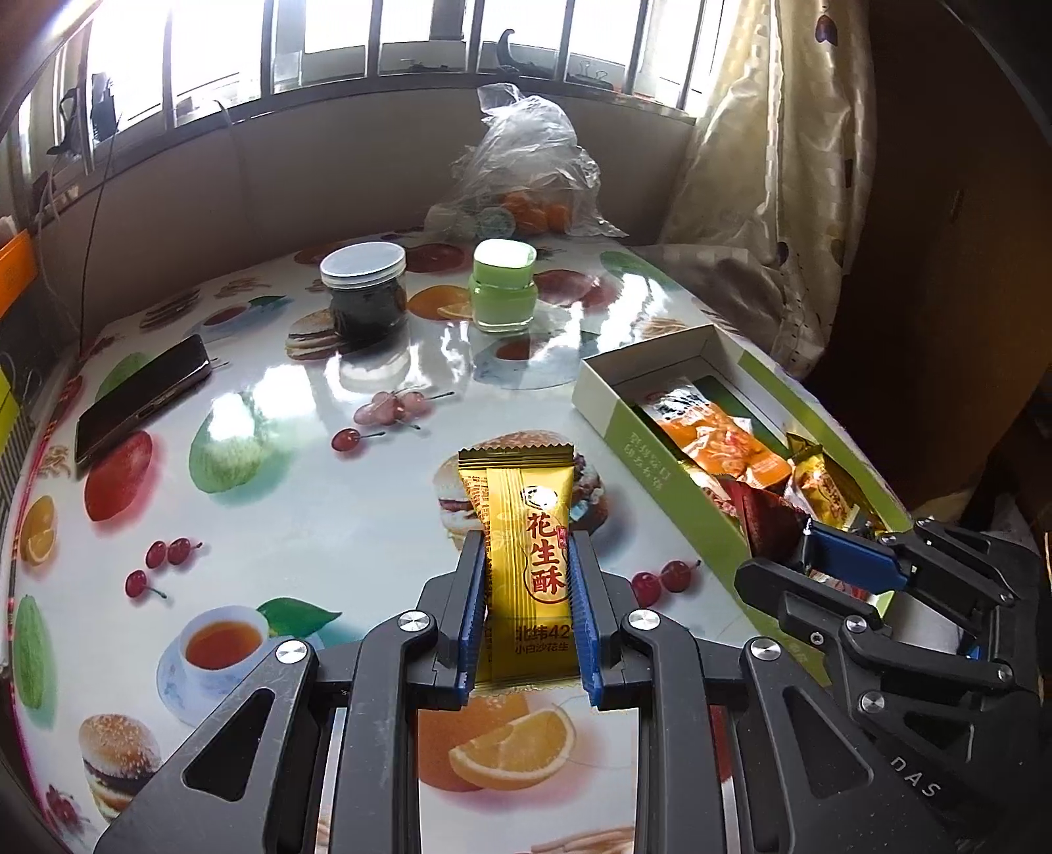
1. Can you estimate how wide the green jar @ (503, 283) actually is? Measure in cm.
5 centimetres
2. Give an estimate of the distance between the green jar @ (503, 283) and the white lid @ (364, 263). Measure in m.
0.11 metres
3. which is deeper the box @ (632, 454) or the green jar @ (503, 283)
the green jar
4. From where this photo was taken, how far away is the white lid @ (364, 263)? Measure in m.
0.27 metres
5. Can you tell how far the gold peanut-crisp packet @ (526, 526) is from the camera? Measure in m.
0.12 metres
